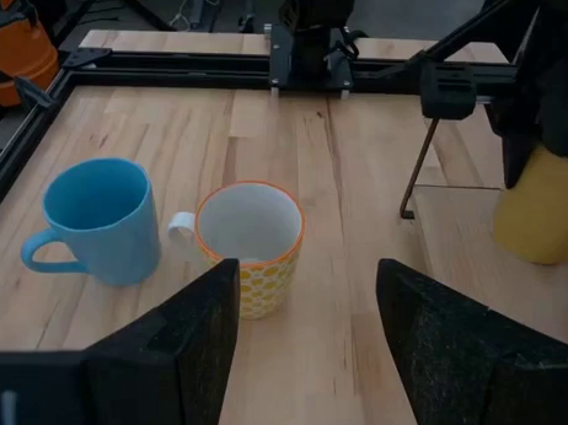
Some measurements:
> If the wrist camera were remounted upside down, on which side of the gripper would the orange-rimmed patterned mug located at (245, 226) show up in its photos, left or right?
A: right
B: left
A
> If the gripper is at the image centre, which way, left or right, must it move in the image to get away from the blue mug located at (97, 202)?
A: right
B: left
A
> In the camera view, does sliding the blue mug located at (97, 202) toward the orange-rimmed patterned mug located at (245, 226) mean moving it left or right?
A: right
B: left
A
